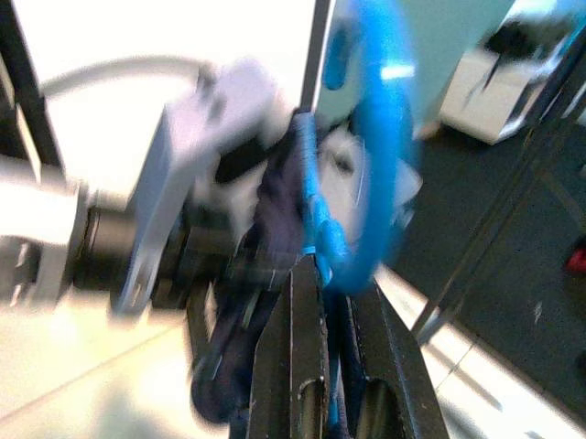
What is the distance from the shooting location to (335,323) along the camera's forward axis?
0.261 feet

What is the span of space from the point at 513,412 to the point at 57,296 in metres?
1.094

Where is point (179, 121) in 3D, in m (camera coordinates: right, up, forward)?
(-0.039, 0.032, 0.128)

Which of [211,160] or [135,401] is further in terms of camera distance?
[135,401]

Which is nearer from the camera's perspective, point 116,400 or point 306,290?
point 306,290

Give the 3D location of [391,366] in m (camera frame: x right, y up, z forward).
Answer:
(0.018, -0.027, 0.065)

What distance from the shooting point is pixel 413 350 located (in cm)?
7.1

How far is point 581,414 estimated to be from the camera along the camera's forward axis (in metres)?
0.913

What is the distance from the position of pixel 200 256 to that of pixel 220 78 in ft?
0.266

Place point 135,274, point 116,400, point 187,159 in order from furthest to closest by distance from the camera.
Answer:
point 116,400 > point 135,274 > point 187,159

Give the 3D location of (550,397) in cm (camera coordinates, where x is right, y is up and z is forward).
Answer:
(66.5, -47.8, 94.0)

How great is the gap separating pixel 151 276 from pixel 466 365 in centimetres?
105.4

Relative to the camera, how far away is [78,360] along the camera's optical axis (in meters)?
0.885

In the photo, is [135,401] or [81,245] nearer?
[81,245]

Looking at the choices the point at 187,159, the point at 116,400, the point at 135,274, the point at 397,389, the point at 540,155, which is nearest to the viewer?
the point at 397,389

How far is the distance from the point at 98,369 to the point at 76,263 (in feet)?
2.906

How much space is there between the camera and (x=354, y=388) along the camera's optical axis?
2.58 inches

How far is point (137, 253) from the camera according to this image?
0.150m

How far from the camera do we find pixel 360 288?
2.96 inches

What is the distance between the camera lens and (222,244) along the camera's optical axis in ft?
0.566

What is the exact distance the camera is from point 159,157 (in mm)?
133

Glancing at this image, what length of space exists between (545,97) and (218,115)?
0.500 m

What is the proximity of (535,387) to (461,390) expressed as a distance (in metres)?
0.208
